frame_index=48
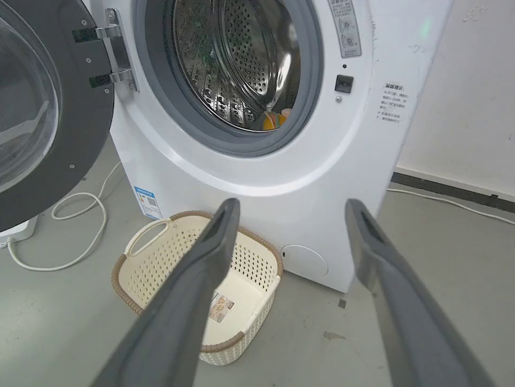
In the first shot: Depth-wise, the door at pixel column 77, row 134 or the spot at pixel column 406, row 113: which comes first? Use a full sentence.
Comparing the door at pixel column 77, row 134 with the spot at pixel column 406, row 113, the nearer to the camera is the spot at pixel column 406, row 113.
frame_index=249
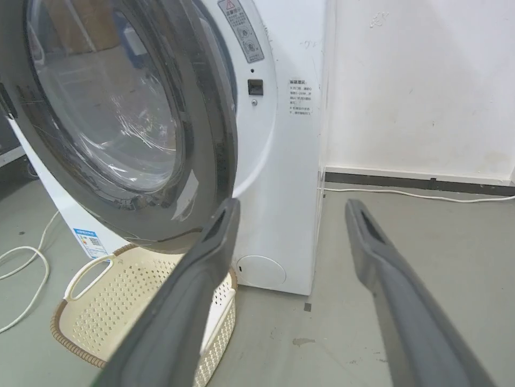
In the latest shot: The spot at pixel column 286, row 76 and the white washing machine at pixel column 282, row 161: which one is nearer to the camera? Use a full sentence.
Between the spot at pixel column 286, row 76 and the white washing machine at pixel column 282, row 161, the one that comes first in depth is the spot at pixel column 286, row 76.
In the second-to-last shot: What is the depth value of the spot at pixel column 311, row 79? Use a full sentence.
From the lens, the spot at pixel column 311, row 79 is about 36.6 cm away.
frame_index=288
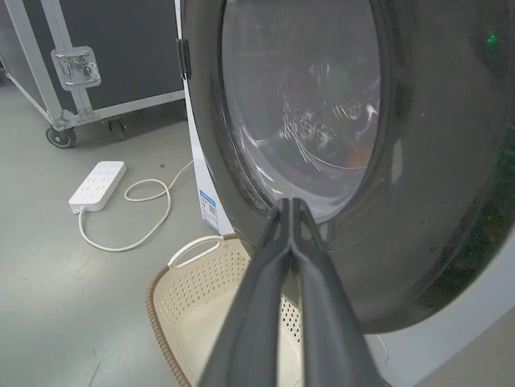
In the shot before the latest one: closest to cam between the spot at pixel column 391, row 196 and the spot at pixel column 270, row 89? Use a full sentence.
In the depth comparison of the spot at pixel column 391, row 196 and the spot at pixel column 270, row 89, the closer one is the spot at pixel column 270, row 89.
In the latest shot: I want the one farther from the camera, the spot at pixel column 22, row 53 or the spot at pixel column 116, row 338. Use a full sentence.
Depth comparison of the spot at pixel column 22, row 53 and the spot at pixel column 116, row 338: the farther is the spot at pixel column 22, row 53.
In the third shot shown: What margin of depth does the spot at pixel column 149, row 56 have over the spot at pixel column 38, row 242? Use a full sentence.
Compared with the spot at pixel column 38, row 242, the spot at pixel column 149, row 56 is farther from the lens by 30.6 cm.
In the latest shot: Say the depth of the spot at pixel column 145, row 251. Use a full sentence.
The distance between the lens and the spot at pixel column 145, row 251 is 72.8 cm.
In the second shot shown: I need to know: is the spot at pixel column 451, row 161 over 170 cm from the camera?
no
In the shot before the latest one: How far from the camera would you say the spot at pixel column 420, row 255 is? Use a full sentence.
The z-distance from the camera to the spot at pixel column 420, row 255 is 69.3 cm.
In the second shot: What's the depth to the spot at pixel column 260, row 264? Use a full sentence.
The distance from the camera to the spot at pixel column 260, row 264 is 57.5 cm.
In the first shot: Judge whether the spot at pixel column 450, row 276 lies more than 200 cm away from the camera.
no
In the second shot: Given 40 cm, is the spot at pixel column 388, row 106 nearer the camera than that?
no
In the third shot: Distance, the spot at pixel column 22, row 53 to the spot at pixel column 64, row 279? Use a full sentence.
The distance of the spot at pixel column 22, row 53 from the spot at pixel column 64, row 279 is about 73.7 cm.
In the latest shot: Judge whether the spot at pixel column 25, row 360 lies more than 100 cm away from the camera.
no
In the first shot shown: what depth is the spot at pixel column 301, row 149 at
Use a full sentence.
Relative to the camera, the spot at pixel column 301, row 149 sits at a depth of 44.2 cm.
